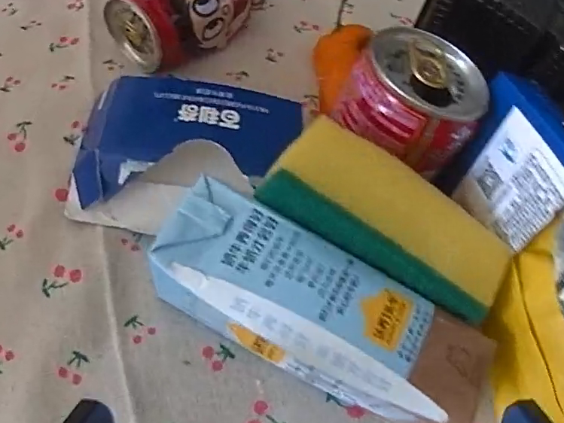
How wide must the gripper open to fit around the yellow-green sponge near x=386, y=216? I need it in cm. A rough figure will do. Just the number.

3

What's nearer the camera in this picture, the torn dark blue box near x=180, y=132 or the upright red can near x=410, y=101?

upright red can

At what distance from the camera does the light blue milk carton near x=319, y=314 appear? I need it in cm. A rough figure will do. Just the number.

14

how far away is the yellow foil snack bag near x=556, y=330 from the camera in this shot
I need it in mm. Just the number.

149

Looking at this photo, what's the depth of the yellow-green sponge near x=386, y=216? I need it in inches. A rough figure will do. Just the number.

6

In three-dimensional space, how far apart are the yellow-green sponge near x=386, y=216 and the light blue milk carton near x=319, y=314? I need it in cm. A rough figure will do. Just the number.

4

